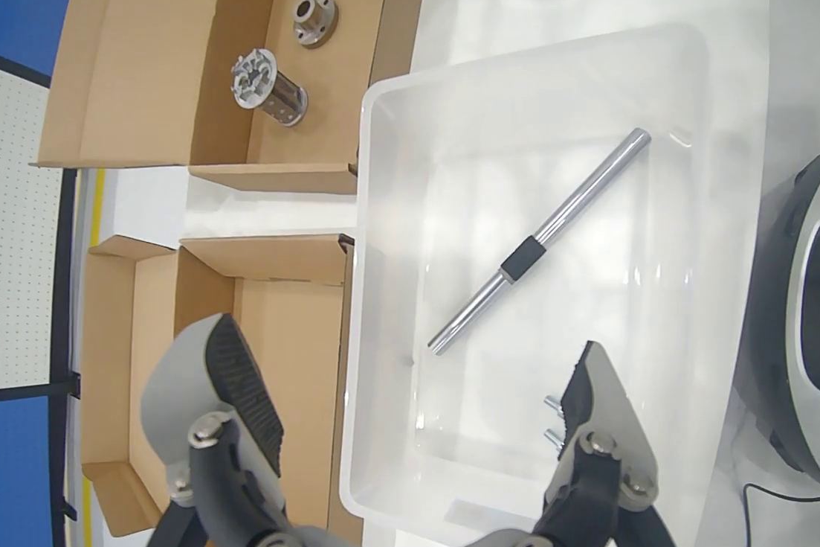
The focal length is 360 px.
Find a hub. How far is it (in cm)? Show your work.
Location: (314, 18)
Endpoints: (293, 21), (336, 21)
Size in pixels = 336 - 293 = 43 px
True size ≈ 4.2 cm
Distance = focal length × true size / size in pixels = 360 × 4.2 / 43 = 35.2 cm
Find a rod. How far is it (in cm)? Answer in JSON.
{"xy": [542, 240], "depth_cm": 26.7}
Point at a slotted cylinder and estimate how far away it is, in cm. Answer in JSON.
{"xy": [267, 85], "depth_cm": 31.0}
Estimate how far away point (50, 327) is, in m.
1.443
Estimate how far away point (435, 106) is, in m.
0.268
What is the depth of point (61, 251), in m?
1.449
